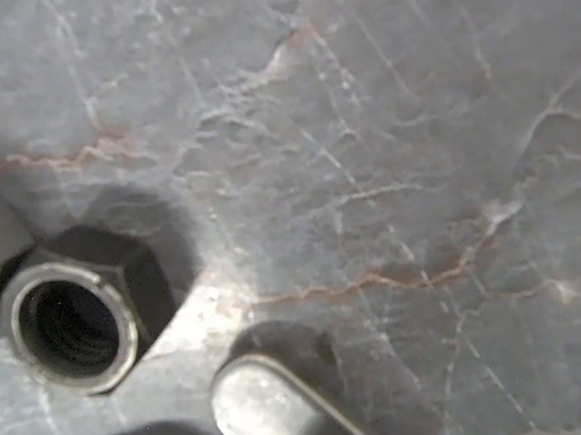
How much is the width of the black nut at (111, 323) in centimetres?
About 2.0cm.

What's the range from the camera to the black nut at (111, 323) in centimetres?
About 8.4cm.

